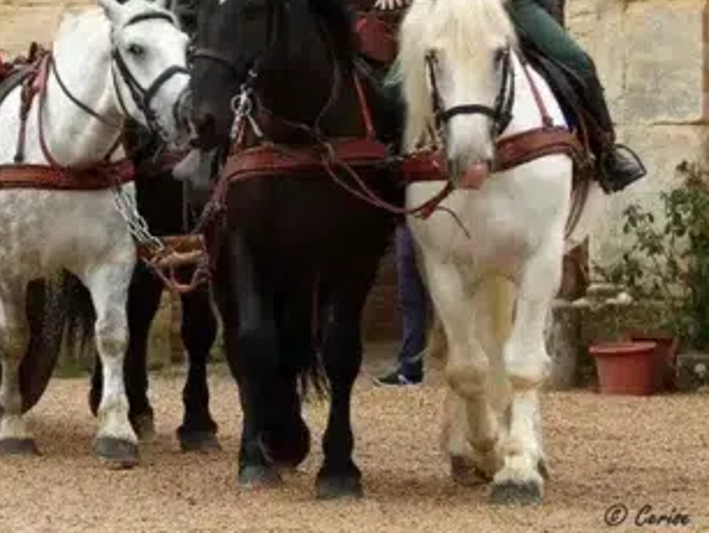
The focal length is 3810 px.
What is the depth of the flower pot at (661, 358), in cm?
1917.2
